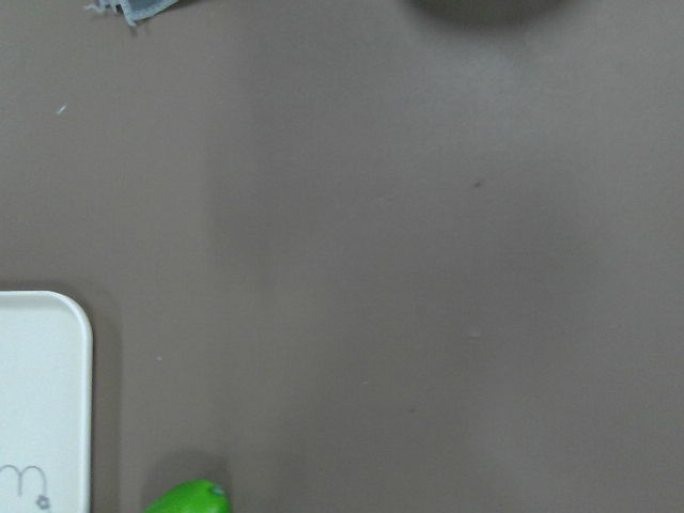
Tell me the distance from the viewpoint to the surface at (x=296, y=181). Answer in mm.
330 mm, roughly.
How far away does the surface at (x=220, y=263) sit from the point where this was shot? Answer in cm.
Roughly 33.5 cm.
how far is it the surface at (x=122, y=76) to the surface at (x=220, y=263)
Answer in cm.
I'd say 15.9 cm.
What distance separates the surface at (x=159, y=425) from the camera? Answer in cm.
Looks like 33.2 cm.
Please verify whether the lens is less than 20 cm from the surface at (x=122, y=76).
no
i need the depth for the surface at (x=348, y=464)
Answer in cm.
About 30.8 cm from the camera.
